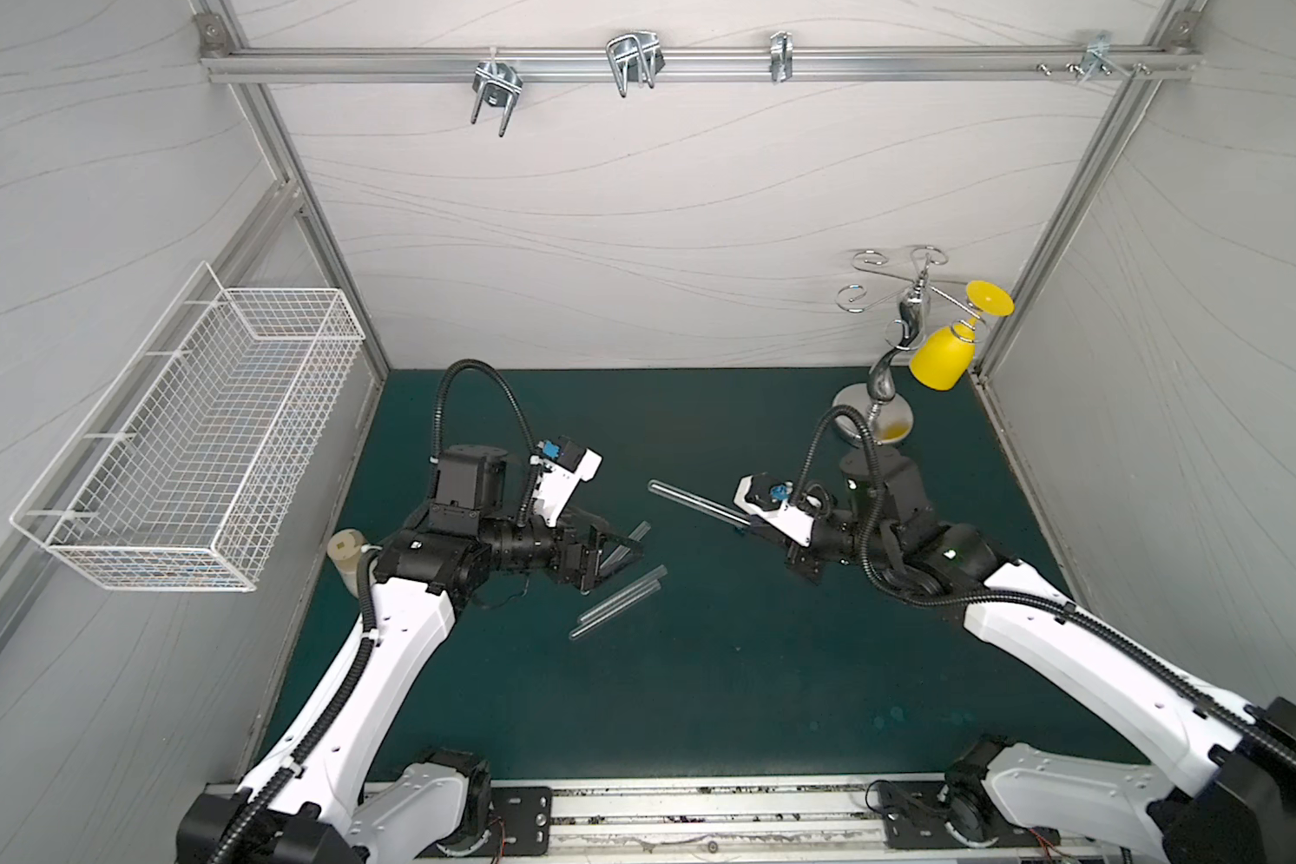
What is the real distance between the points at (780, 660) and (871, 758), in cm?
15.9
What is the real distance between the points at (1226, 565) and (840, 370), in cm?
66.7
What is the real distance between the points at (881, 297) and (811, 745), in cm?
63.0
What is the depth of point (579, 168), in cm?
94.8
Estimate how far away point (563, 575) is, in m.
0.650
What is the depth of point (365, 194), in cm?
97.7
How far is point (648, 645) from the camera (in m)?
0.899
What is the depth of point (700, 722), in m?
0.827
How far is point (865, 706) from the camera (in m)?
0.842
